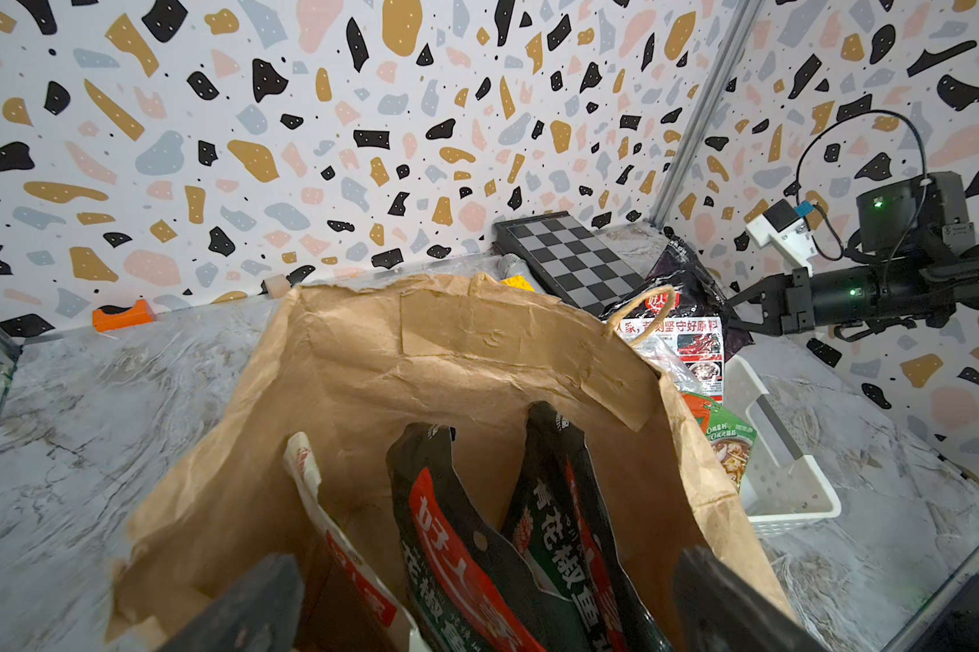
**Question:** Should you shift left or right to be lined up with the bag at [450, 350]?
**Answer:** Left.

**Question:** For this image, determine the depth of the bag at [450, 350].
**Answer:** About 23.0 centimeters.

